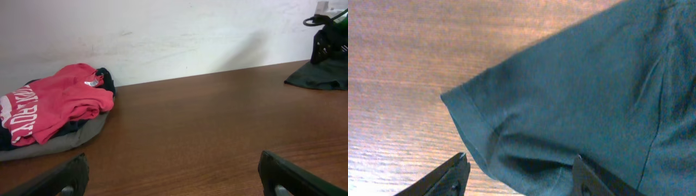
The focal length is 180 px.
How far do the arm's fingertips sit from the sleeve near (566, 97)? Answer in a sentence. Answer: I'd put it at 8.8 cm.
